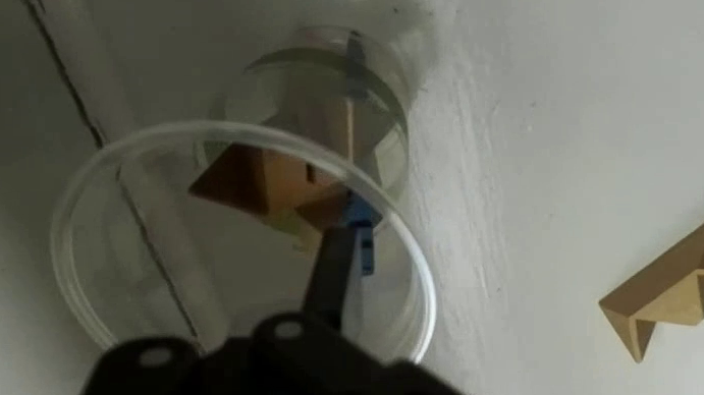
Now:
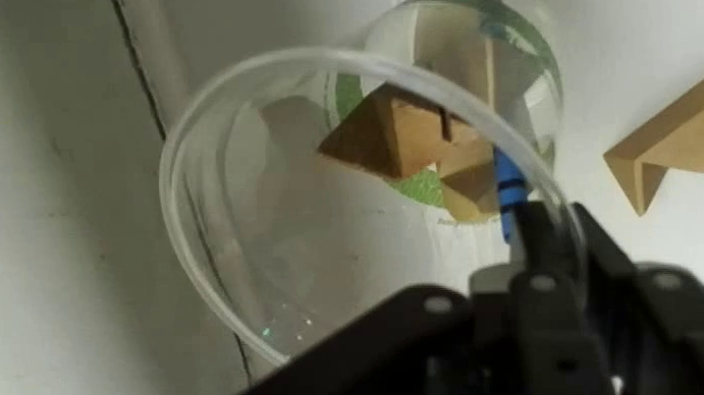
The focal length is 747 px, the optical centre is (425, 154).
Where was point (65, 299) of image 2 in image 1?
out of view
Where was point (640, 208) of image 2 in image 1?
[637, 356]
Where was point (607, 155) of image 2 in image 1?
[602, 303]
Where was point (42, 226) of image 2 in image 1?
[69, 387]
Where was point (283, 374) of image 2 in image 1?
on the gripper
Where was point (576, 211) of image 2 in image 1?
on the gripper
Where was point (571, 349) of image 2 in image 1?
on the gripper
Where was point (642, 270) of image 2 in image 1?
on the gripper
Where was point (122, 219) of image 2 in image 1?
hidden
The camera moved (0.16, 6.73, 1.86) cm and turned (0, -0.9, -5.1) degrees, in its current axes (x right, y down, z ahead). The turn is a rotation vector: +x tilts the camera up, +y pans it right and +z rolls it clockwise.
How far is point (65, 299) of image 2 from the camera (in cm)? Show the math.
Match in image 1: out of view, so can't triangulate
Estimated depth ≈ 39.1 cm
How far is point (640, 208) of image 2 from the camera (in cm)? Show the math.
Match in image 1: (637, 356)
Lens distortion: small
With the camera's turn undone = (637, 356) rotated by (0, 0.9, 5.1) degrees = (631, 376)
Shift in y = 376 - 208 = 168 px
Pixels from centre = 376 - 154 = 222 px
Depth = (focal length × move down - pixels from centre × move ahead) / shift = (747 × 6.73 - 222 × 1.86) / 168 = (5027.31 - 412.92) / 168 = 4614.39 / 168 = 27.5 cm
